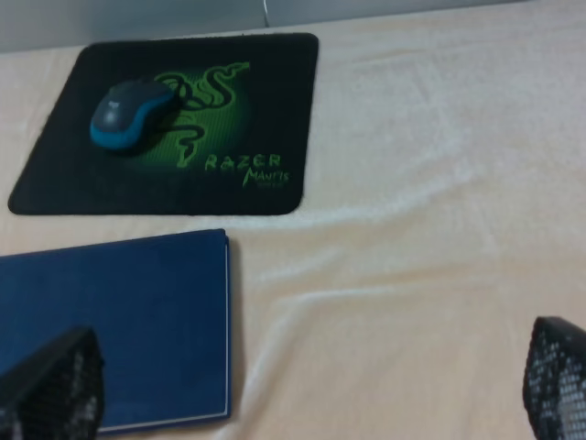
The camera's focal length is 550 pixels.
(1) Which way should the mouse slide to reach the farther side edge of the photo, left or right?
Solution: right
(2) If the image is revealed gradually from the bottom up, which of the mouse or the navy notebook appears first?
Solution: the navy notebook
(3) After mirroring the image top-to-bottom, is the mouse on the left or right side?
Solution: left
